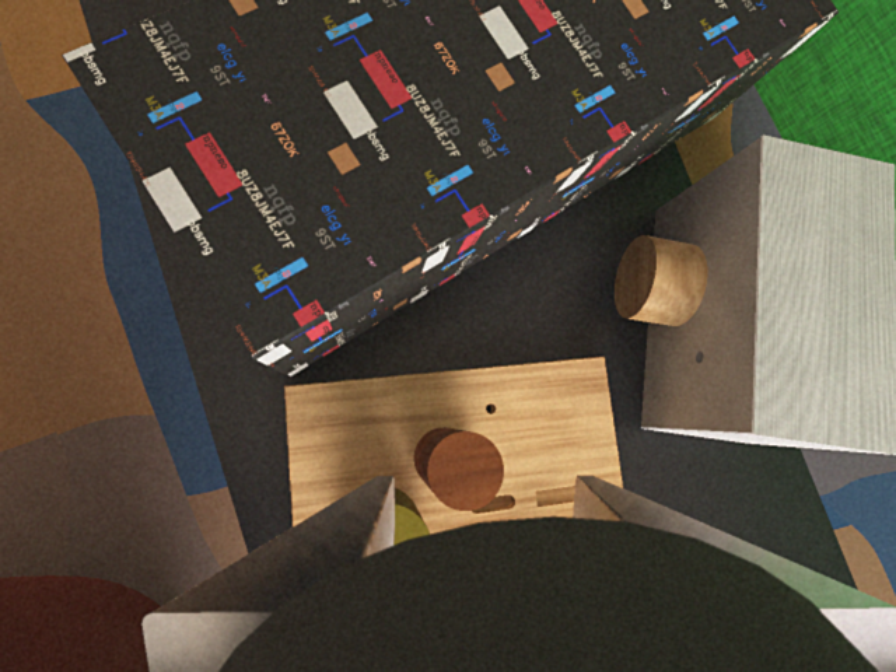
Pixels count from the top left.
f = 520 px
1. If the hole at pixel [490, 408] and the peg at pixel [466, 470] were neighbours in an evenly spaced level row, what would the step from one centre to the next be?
~2.9 centimeters.
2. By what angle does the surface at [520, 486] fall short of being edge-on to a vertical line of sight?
~90°.
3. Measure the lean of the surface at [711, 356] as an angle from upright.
~0°.
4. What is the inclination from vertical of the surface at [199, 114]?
~90°.
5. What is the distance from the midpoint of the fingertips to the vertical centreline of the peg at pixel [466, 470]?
~0.6 centimeters.
